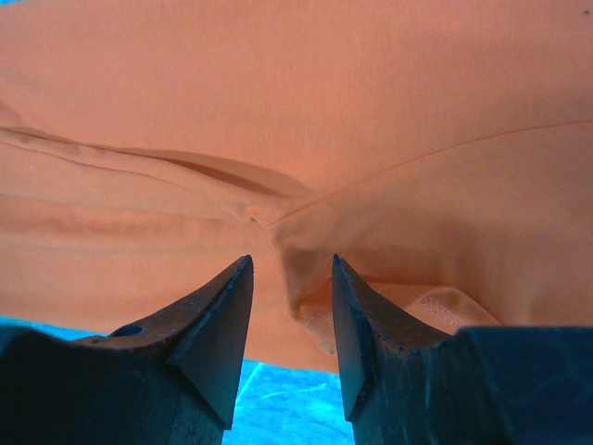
Prompt: Left or right of the gripper: the orange cloth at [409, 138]?
Response: right

Prompt: how far ahead of the gripper tips is the orange cloth along its axis
In cm, please.
Response: 5.3

